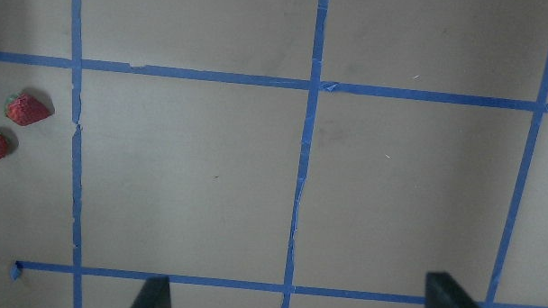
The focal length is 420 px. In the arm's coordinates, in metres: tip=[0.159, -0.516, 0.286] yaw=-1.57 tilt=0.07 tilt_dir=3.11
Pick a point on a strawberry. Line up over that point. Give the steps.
Strawberry: at (24, 109)
Spot straight below the gripper: (278, 142)
Gap right in the picture ≈ -0.247 m
Gap up in the picture ≈ 0.044 m
Picture right, in the arm's axes = (cos(yaw), sin(yaw)) = (cos(-1.57), sin(-1.57)) = (0.001, -1.000)
Picture up, in the arm's axes = (-sin(yaw), cos(yaw)) = (1.000, 0.001)
Move = gap right × picture right + gap up × picture up = -0.247 × (0.001, -1.000) + 0.044 × (1.000, 0.001) = (0.044, 0.247) m
Target = tip + move = (0.159, -0.516) + (0.044, 0.247) = (0.203, -0.269) m
Length of the move = √(0.044² + 0.247²) = 0.251 m
Lined up before the move (within 0.02 m)? 0.251 ≥ 0.02, so no
